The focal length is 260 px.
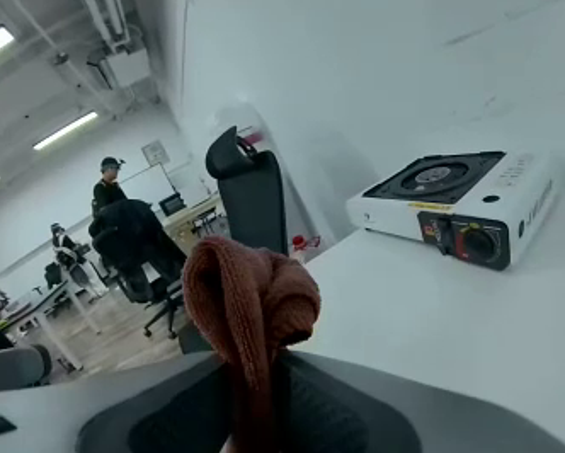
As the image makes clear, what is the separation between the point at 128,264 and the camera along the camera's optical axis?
1751 mm

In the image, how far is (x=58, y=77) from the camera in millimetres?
2542

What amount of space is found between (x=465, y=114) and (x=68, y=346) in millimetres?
4093

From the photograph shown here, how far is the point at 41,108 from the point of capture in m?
2.81

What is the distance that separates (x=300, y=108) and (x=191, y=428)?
3.664ft

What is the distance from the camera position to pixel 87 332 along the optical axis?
265.4 cm

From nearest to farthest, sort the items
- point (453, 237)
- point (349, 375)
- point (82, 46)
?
point (349, 375), point (453, 237), point (82, 46)

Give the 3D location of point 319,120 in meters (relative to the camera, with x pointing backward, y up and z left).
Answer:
(-0.967, 0.415, -0.148)

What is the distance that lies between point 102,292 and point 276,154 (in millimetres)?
4294

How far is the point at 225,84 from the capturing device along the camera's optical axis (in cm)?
156.4

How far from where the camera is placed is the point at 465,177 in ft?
1.30

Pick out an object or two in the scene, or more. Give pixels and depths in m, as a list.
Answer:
- cloth (247,319): 0.088 m

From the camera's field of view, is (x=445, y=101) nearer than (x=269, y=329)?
No

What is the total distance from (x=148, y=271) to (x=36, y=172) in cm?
380.3

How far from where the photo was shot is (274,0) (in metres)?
0.75

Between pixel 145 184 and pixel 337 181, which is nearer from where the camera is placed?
pixel 337 181

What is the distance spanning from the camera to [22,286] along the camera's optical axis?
3.27 m

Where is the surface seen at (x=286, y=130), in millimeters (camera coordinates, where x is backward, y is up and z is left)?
(-1235, 478, -26)
